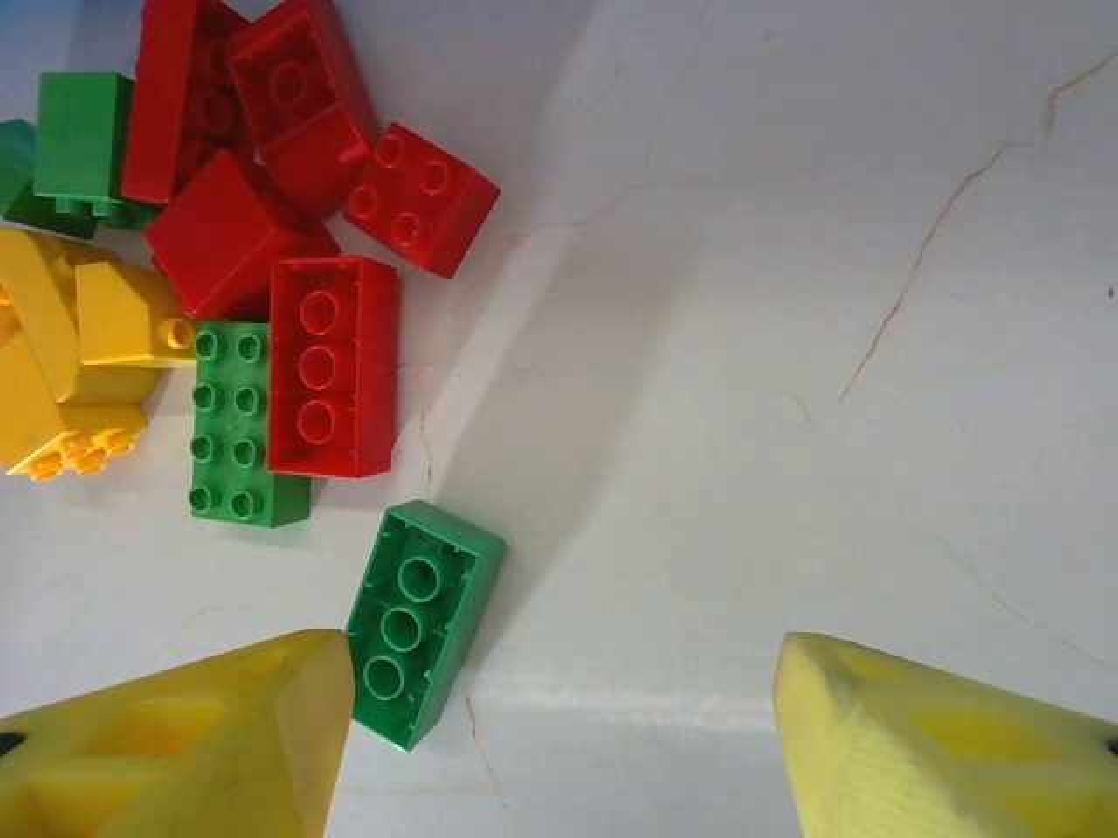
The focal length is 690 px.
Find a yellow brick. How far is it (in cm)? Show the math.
Location: (133, 323)
Edges: (132, 266), (137, 365)
Size in the image = √((137 - 132)² + (365 - 266)²) = 99 px
Actual size ≈ 3.2 cm
Depth = focal length × actual size / size in the image = 690 × 3.2 / 99 = 22.3 cm
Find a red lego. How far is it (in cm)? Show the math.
Location: (336, 306)
Edges: (330, 476), (336, 257)
Size in the image = √((336 - 330)² + (476 - 257)²) = 219 px
Actual size ≈ 6.3 cm
Depth = focal length × actual size / size in the image = 690 × 6.3 / 219 = 19.8 cm
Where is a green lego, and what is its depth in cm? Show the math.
Location: (432, 563)
Edges: (371, 728), (451, 515)
Size in the image = √((451 - 371)² + (728 - 515)²) = 228 px
Actual size ≈ 6.6 cm
Depth = focal length × actual size / size in the image = 690 × 6.6 / 228 = 20.0 cm
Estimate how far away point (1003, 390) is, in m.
0.169
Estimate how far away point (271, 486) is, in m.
0.209
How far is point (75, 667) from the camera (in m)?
0.260
